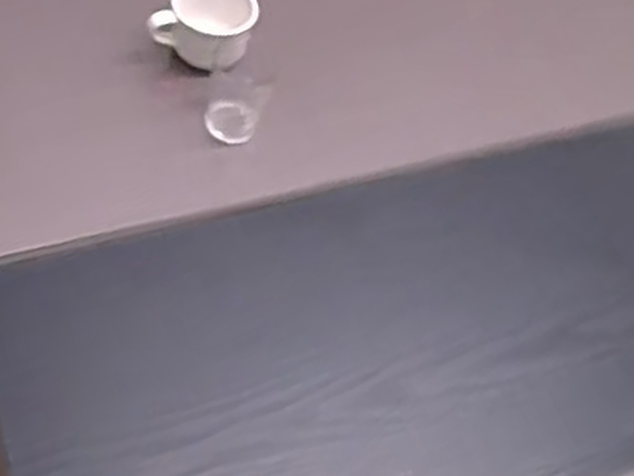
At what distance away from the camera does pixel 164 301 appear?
33.21 inches

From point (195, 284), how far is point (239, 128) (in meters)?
0.192

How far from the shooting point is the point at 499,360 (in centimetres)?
89.4

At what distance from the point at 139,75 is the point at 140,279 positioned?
10.67 inches

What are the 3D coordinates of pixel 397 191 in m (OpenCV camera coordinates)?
(0.080, -0.048, 0.972)

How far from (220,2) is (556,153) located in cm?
39.8

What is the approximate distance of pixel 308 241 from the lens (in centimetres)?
91.2

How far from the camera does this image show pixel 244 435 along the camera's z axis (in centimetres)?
80.0

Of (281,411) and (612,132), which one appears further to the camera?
(612,132)

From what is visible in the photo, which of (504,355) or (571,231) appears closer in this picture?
(504,355)

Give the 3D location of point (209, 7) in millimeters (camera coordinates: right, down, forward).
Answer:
(-114, -245, 978)

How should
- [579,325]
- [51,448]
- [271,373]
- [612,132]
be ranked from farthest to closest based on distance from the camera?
[612,132] > [579,325] > [271,373] > [51,448]

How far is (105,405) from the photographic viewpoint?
788 millimetres

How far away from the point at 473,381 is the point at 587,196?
0.268m

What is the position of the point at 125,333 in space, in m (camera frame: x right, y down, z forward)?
(-0.167, 0.082, 0.818)

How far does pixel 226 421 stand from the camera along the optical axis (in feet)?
2.637

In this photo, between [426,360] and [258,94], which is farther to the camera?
[258,94]

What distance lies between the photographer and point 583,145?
3.493 feet

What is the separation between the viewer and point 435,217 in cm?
96.4

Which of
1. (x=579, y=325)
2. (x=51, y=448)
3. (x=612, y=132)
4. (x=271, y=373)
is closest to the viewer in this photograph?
(x=51, y=448)

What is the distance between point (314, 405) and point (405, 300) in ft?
0.458

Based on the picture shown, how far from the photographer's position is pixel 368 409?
0.835 metres

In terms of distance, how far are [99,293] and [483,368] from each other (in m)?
0.349
